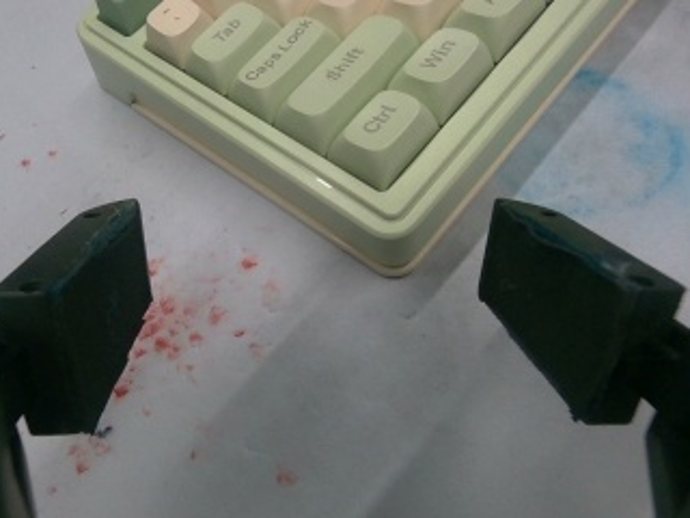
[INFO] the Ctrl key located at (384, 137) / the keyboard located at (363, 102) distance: 1.6 centimetres.
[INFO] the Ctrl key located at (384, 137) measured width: 2.2 centimetres.
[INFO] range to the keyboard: 11.9 centimetres.
